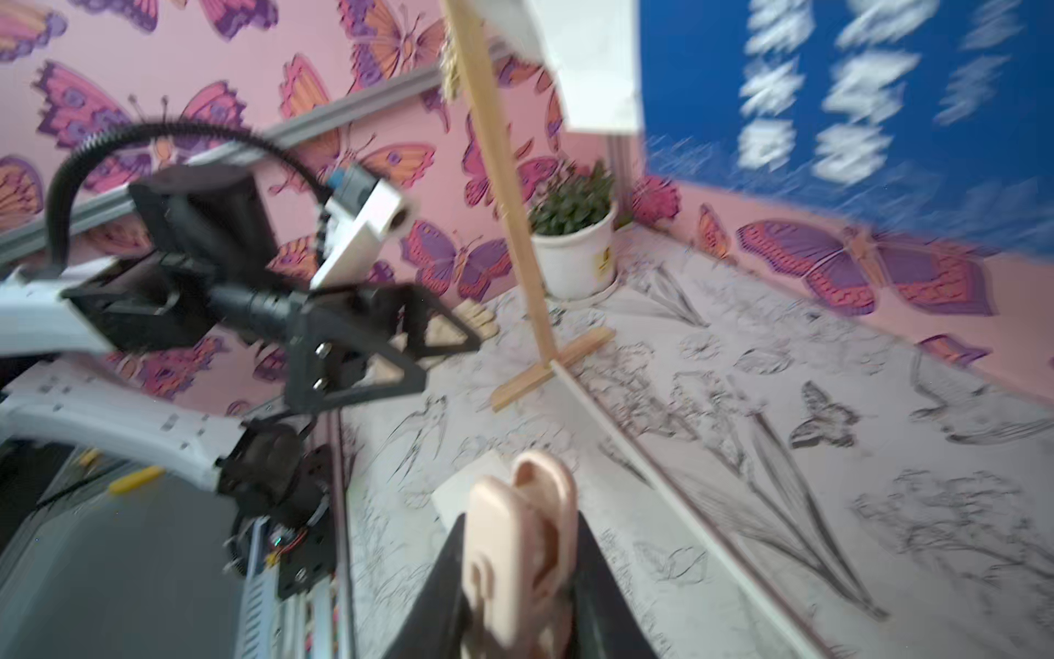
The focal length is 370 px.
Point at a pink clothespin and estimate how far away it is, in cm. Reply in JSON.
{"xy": [503, 557], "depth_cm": 6.5}
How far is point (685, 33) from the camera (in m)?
0.151
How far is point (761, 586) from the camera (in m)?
0.332
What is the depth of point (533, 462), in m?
0.078
